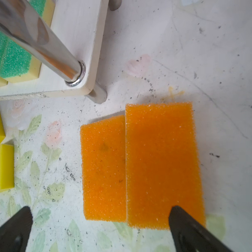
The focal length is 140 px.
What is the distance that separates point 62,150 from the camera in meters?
0.223

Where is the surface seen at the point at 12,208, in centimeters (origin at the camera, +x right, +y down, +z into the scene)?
(-22.2, 15.1, 23.4)

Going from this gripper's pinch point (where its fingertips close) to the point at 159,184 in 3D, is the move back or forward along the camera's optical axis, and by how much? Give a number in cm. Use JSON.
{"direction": "forward", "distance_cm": 5.0}

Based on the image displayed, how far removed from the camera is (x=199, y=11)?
0.201m

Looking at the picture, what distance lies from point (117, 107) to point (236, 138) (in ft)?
0.439

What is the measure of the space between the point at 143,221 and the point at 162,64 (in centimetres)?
17.5

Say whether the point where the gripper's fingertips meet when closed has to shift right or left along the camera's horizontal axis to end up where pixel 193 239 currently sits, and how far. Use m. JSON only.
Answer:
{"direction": "right", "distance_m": 0.050}

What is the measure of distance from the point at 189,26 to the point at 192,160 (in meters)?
0.158

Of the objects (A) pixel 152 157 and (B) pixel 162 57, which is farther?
(B) pixel 162 57

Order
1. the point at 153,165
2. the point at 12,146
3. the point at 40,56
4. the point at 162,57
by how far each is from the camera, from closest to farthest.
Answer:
1. the point at 40,56
2. the point at 153,165
3. the point at 162,57
4. the point at 12,146

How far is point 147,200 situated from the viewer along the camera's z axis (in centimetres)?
13.7

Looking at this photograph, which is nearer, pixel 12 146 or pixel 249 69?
pixel 249 69

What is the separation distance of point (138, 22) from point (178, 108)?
154 mm

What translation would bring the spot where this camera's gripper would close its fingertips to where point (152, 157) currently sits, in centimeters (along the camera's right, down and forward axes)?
(4.3, -2.5, 5.7)

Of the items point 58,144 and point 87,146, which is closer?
point 87,146

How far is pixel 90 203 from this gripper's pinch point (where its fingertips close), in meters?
0.087

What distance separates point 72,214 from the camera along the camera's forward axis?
7.55 inches

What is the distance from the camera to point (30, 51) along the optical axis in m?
0.107

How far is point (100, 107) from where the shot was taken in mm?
218

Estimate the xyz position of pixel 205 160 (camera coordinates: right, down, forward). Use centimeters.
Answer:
(7.9, 3.4, 16.1)

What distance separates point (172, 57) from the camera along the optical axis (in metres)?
0.199

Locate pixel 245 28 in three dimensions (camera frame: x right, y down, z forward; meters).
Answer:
(0.122, -0.096, 0.180)

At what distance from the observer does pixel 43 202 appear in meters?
0.212

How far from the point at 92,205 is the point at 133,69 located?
0.596 ft

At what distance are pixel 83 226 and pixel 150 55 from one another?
0.241 m

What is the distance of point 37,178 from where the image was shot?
0.749 ft

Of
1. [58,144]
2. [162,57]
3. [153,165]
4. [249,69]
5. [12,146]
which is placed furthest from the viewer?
[12,146]
